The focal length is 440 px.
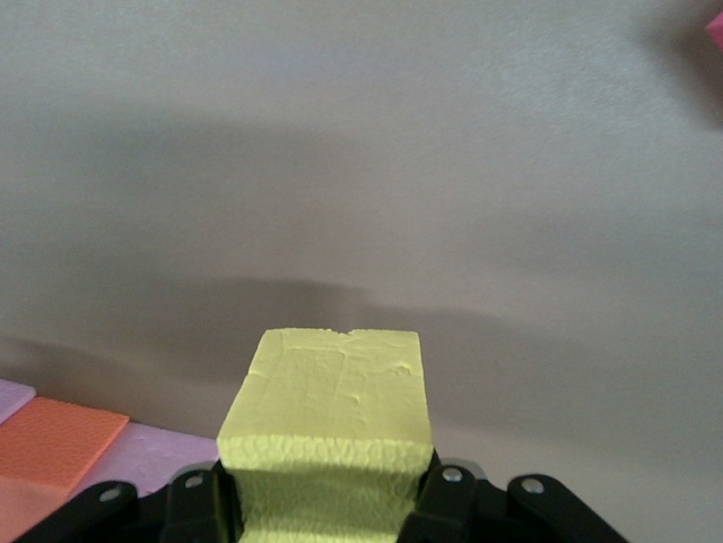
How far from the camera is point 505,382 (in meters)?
0.254

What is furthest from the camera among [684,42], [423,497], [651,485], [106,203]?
[651,485]

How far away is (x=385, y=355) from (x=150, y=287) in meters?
0.157

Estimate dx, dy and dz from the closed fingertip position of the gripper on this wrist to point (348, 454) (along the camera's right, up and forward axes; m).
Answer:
(0.007, 0.012, -0.049)

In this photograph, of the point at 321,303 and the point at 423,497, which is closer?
the point at 423,497

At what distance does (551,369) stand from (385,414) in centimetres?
16.3

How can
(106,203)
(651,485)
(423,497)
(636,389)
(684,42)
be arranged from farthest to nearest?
(651,485) > (636,389) > (106,203) > (684,42) > (423,497)

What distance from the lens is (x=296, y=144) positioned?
0.212m

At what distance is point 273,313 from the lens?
0.803ft

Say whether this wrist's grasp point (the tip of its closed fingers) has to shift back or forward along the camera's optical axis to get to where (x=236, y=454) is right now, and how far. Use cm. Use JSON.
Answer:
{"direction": "back", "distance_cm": 4.8}

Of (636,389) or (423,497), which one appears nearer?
(423,497)

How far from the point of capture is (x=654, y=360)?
0.245 m

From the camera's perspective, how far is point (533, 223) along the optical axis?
8.72 inches

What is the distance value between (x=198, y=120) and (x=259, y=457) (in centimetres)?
16.4

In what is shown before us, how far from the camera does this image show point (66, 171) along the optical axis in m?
0.224

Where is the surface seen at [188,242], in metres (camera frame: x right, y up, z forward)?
(-0.094, 0.016, 0.233)

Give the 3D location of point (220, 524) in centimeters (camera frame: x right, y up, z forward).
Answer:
(-3.0, -5.3, 9.2)

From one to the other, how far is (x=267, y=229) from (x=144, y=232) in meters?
0.067

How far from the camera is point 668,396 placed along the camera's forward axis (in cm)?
25.3

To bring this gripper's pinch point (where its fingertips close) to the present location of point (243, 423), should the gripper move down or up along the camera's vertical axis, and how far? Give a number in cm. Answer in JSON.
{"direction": "up", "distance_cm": 1.9}

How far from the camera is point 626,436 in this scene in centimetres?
26.4

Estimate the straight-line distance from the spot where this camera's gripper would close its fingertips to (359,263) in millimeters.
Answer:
96

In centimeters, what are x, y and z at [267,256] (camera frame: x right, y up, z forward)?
(-5.2, 0.9, 23.3)

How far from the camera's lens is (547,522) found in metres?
0.094

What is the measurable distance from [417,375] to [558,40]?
0.528 ft

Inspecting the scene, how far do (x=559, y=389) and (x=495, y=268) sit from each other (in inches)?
3.43
